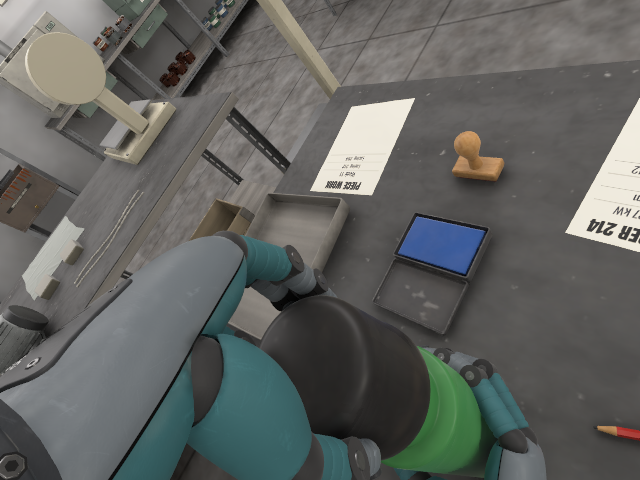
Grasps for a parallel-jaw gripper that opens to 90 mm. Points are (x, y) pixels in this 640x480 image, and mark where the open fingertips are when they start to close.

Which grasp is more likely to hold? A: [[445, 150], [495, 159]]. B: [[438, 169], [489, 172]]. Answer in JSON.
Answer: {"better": "A", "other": "misses"}

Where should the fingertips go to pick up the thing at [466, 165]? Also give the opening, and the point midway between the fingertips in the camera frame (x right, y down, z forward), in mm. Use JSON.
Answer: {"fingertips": [[447, 148], [496, 157]], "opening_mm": 71, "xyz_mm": [198, -115, 480]}

